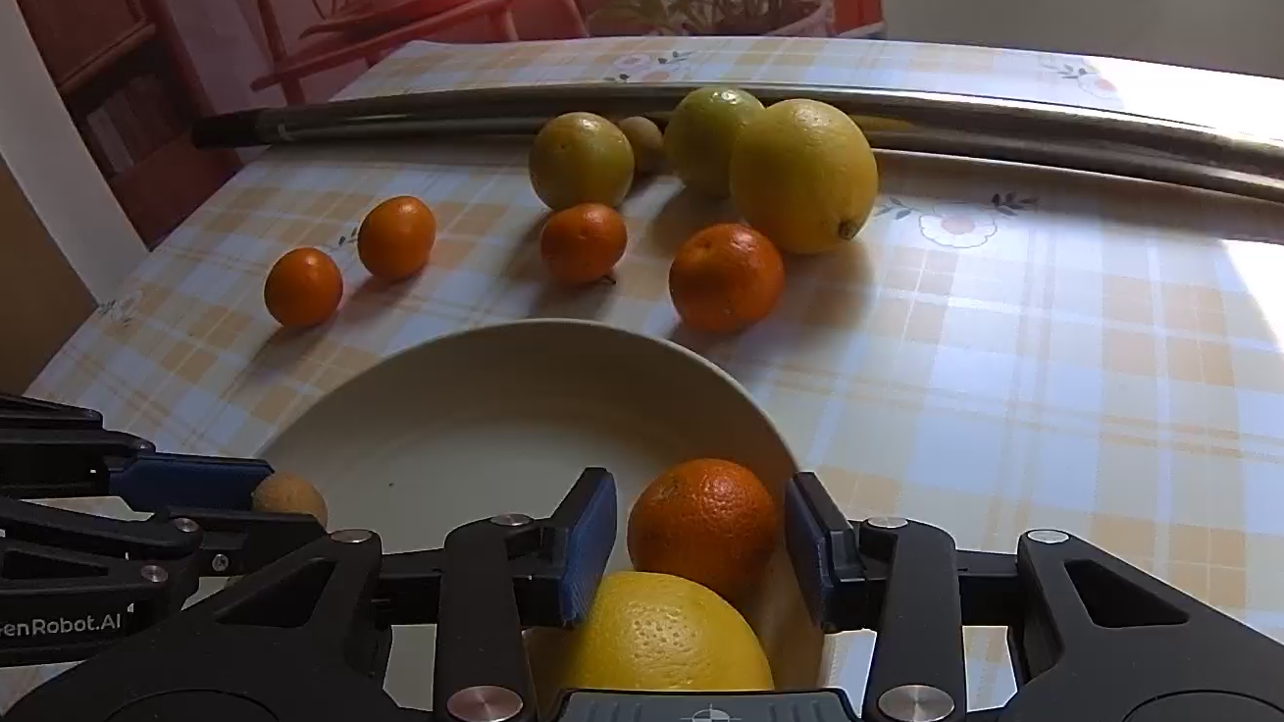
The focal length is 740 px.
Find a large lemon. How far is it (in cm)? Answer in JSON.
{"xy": [803, 170], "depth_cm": 24.8}
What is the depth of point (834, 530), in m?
0.108
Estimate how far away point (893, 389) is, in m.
0.225
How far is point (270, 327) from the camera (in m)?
0.316
